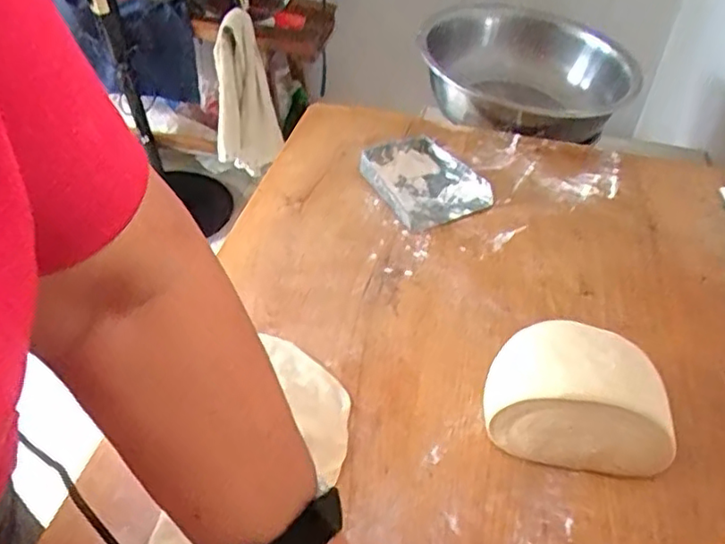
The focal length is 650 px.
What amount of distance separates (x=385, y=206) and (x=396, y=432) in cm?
36.6

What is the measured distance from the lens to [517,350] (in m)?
0.603

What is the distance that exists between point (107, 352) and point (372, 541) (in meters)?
0.293

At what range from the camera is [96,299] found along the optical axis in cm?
30.6

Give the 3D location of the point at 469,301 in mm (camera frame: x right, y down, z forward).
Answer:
(121, 33, 728)

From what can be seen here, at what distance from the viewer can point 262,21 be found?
6.077 ft

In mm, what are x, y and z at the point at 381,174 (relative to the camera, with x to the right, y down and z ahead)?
(27, -138, 918)

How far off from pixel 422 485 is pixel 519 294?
286 millimetres

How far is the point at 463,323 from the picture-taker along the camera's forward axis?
2.310 ft

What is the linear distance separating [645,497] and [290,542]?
370 millimetres

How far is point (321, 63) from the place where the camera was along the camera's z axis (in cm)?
197.8

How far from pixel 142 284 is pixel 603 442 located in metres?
0.408

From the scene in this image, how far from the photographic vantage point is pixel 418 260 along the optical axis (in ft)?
2.542

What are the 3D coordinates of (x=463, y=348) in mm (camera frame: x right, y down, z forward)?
(105, 79, 669)

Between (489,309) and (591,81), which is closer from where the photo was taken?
(489,309)

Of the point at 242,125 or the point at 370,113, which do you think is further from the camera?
the point at 242,125

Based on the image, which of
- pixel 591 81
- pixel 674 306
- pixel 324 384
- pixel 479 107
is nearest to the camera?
pixel 324 384

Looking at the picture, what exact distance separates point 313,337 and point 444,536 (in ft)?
0.836

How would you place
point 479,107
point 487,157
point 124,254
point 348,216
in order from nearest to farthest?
point 124,254, point 348,216, point 487,157, point 479,107

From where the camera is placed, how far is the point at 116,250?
30.1 cm

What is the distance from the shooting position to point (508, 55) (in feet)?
4.352

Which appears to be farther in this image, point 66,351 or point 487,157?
point 487,157

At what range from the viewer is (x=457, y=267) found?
774mm
